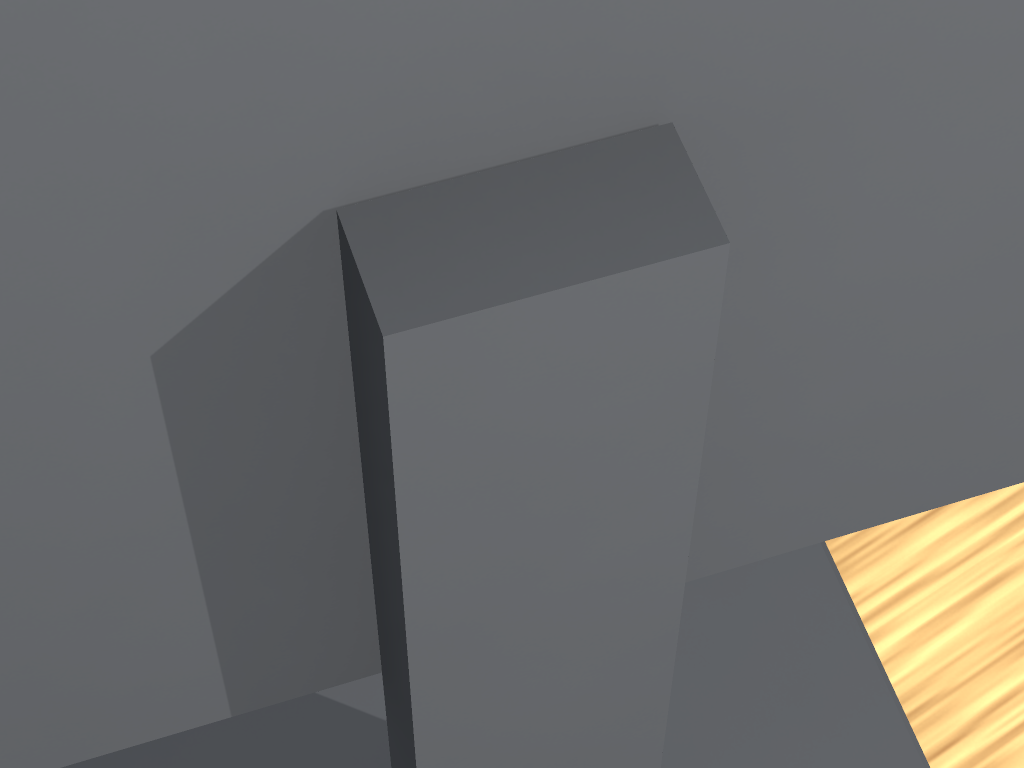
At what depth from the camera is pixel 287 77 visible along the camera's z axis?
0.33 m

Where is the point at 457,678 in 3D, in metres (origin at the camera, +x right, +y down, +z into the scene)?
(-0.010, 0.056, 0.447)

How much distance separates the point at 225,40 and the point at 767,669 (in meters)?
0.34

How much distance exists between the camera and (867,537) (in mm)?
650

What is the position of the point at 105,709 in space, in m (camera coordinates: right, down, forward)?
(-0.081, 0.065, 0.469)

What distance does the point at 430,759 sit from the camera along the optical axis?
1.553 ft

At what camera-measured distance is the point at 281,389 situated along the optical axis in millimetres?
397

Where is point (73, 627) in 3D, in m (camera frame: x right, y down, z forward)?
(-0.082, 0.046, 0.439)

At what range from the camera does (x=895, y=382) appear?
465 mm

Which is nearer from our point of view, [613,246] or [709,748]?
[613,246]

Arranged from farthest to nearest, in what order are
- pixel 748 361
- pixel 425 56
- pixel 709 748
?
pixel 709 748, pixel 748 361, pixel 425 56

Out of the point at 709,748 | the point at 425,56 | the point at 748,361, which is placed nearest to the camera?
the point at 425,56

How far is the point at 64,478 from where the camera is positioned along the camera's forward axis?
1.305ft

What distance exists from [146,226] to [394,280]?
0.04m

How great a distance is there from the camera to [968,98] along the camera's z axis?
1.289 ft

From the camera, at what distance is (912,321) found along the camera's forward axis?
1.468 feet

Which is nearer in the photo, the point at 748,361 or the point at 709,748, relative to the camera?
the point at 748,361

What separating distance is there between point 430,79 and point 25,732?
0.613ft

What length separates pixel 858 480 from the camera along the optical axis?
0.49m

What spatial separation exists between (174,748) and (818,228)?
26.8 centimetres

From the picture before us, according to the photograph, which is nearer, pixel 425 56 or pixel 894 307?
pixel 425 56

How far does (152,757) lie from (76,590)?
7.23 inches

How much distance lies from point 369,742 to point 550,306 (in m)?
0.27
